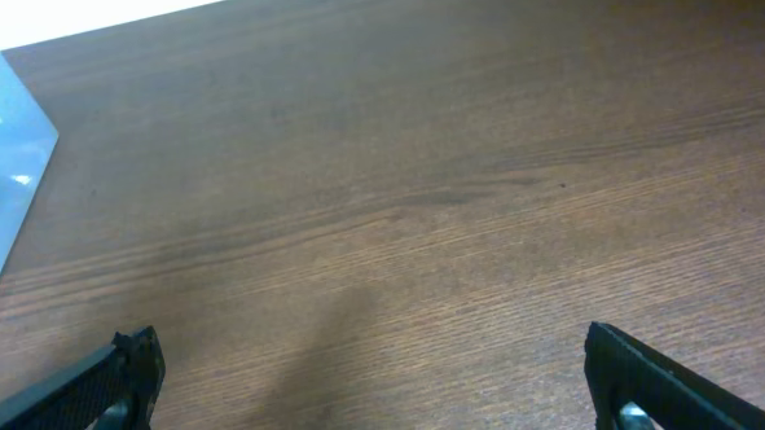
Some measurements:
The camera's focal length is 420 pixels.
left/right shift for the container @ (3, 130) (cm; use signs: + is right): -27
forward reach from the fingertips to the container (cm): 23
